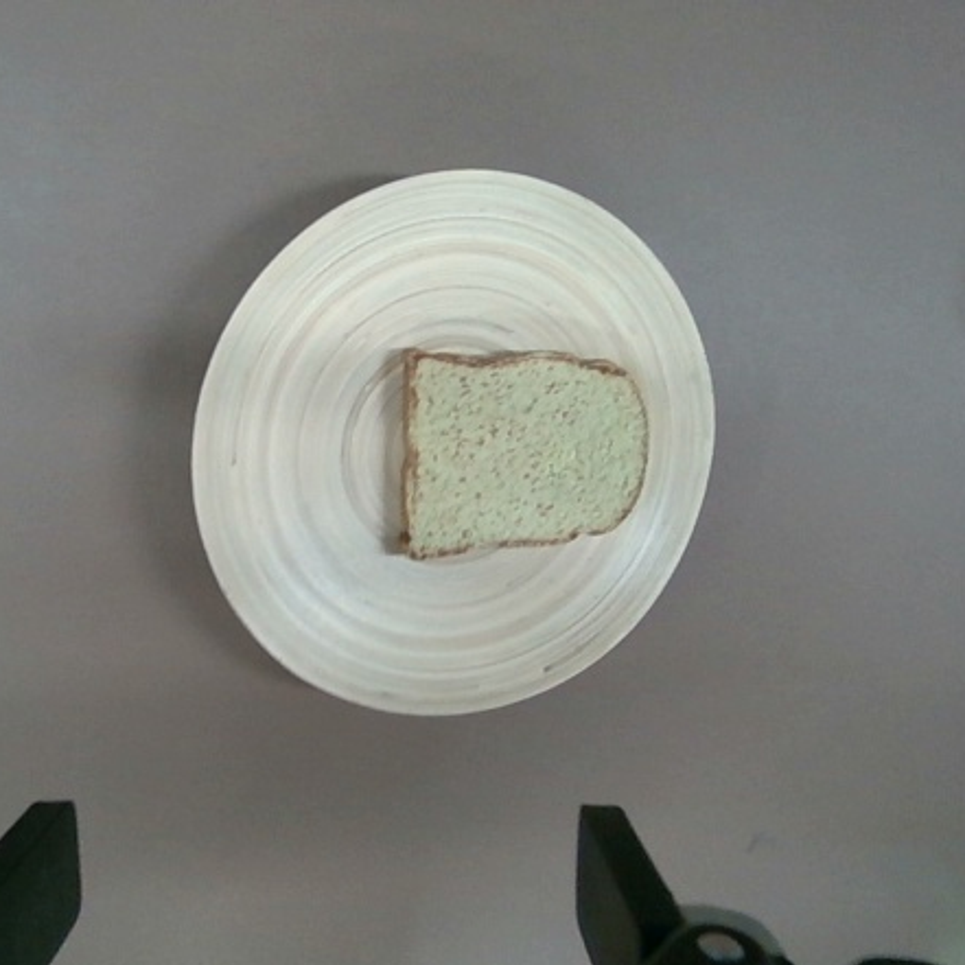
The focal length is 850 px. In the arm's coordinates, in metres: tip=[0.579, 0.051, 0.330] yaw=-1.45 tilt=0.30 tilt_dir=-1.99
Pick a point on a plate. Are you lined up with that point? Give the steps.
Plate: at (445, 261)
Going straight down, the gripper lands at: (215, 524)
Gap right in the image ~ 0.130 m
Gap up in the image ~ 0.133 m
Image right, in the arm's axes = (cos(yaw), sin(yaw)) = (cos(-1.45), sin(-1.45)) = (0.121, -0.993)
Image up, in the arm's axes = (-sin(yaw), cos(yaw)) = (0.993, 0.121)
Move = gap right * image right + gap up * image up = 0.130 * (0.121, -0.993) + 0.133 * (0.993, 0.121) = (0.148, -0.113) m
Target = tip + move = (0.579, 0.051) + (0.148, -0.113) = (0.727, -0.062) m
Length of the move = sqrt(0.148**2 + (-0.113)**2) = 0.186 m
Lined up (within 0.02 m)? 0.186 >= 0.02, so no
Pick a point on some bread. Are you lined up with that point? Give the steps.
Bread: at (521, 443)
Going straight down, the gripper lands at: (215, 524)
Gap right in the image ~ 0.174 m
Gap up in the image ~ 0.033 m
Image right, in the arm's axes = (cos(yaw), sin(yaw)) = (cos(-1.45), sin(-1.45)) = (0.121, -0.993)
Image up, in the arm's axes = (-sin(yaw), cos(yaw)) = (0.993, 0.121)
Move = gap right * image right + gap up * image up = 0.174 * (0.121, -0.993) + 0.033 * (0.993, 0.121) = (0.054, -0.169) m
Target = tip + move = (0.579, 0.051) + (0.054, -0.169) = (0.633, -0.118) m
Length of the move = sqrt(0.054**2 + (-0.169)**2) = 0.177 m
Lined up (within 0.02 m)? 0.177 >= 0.02, so no
